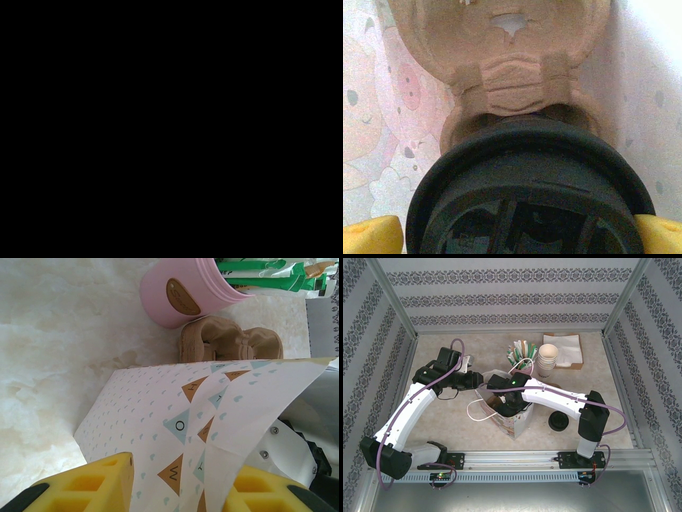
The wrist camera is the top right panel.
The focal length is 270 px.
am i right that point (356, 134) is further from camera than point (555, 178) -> Yes
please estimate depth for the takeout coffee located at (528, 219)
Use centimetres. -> 7.5 cm from the camera.
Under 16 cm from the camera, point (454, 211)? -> Yes
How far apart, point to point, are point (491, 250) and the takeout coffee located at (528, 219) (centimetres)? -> That's roughly 1.6 cm.
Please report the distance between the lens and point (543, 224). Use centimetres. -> Depth: 7.6 cm.
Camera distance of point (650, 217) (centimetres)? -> Point (650, 217) sits about 8.5 cm away.
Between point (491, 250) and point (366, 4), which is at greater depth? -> Point (366, 4), I'd say.
